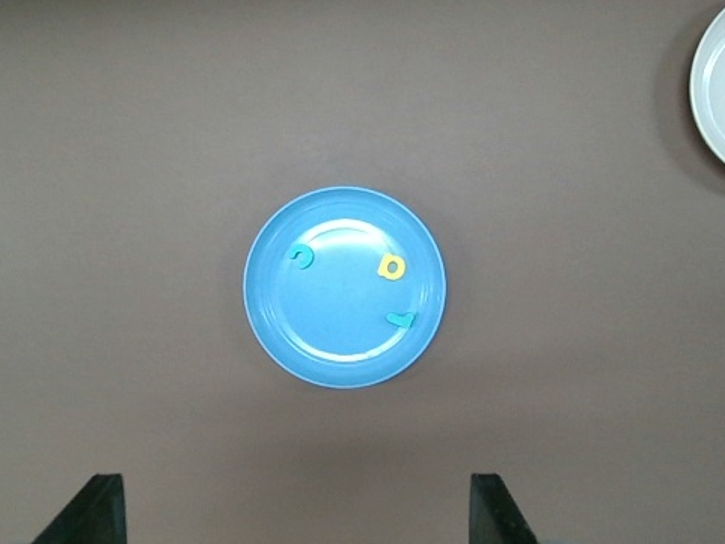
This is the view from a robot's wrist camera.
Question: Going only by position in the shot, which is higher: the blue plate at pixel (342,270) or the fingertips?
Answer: the blue plate at pixel (342,270)

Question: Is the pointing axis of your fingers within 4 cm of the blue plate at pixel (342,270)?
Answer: yes

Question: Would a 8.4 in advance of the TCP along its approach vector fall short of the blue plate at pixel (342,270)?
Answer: yes

